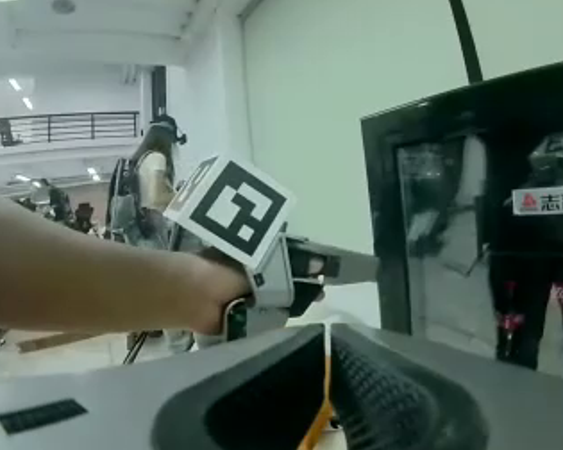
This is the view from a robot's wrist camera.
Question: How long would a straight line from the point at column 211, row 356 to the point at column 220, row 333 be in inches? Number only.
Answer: 5.6

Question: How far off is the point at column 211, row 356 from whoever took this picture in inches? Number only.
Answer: 3.4

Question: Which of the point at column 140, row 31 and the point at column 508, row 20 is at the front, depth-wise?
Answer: point at column 508, row 20

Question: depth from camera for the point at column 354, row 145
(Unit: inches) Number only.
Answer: 50.3

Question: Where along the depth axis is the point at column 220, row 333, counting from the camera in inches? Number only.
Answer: 8.7

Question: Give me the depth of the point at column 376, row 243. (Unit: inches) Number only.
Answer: 11.5

